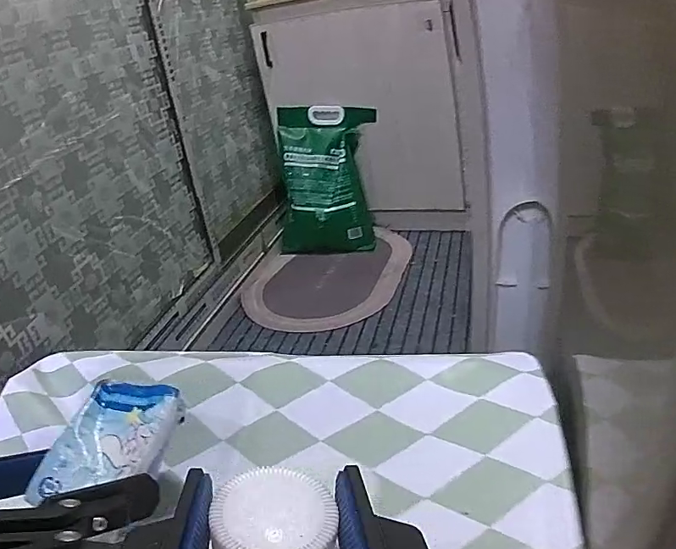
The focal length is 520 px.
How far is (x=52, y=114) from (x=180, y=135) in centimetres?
37.3

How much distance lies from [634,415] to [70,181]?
2.746 ft

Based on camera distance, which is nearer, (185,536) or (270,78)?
(185,536)

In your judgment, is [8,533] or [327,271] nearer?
[8,533]

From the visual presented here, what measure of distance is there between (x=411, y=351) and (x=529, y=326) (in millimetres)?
464

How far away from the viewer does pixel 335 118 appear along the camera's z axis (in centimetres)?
139.9

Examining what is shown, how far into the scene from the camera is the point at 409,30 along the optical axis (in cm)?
124.9

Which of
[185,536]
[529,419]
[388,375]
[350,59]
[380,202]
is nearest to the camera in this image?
[185,536]

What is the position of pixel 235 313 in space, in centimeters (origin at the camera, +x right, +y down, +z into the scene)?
(-24.5, 9.4, 123.5)

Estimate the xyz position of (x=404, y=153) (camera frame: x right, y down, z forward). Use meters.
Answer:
(0.190, -0.340, 1.428)

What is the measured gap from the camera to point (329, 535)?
10.4 cm

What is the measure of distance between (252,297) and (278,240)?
1.016 ft

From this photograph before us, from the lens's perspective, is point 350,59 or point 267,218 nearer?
point 350,59

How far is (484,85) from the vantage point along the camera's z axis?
483 mm

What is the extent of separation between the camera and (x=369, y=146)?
1443 millimetres

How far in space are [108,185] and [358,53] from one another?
2.578 feet

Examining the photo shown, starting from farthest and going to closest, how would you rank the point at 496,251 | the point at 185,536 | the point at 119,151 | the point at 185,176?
the point at 185,176 → the point at 119,151 → the point at 496,251 → the point at 185,536

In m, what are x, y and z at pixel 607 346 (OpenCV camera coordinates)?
(0.099, 0.023, 0.170)

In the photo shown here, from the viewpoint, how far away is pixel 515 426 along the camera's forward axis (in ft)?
0.682

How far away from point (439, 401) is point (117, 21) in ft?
3.087

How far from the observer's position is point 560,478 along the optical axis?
0.177m

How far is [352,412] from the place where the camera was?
242 millimetres

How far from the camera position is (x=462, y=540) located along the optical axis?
0.545ft
